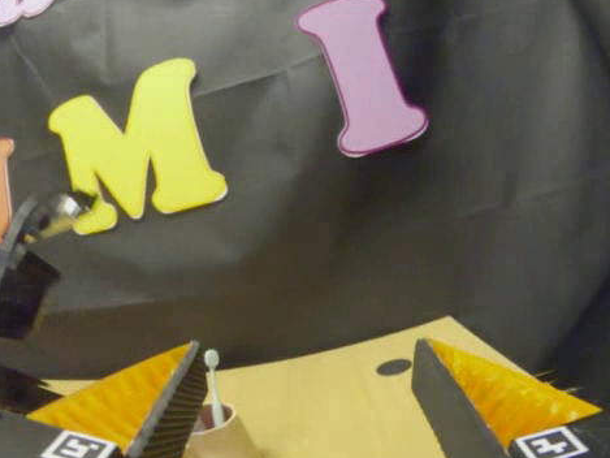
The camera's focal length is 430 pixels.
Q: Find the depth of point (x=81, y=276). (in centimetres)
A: 74.6
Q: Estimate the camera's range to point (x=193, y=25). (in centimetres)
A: 72.0
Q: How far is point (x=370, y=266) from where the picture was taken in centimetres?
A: 70.6
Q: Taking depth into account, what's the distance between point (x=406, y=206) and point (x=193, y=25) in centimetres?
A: 57.2
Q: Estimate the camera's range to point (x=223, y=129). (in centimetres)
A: 70.8
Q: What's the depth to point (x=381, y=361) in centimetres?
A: 63.6
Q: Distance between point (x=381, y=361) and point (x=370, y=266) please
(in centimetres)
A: 18.5
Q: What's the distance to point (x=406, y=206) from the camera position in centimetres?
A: 67.4
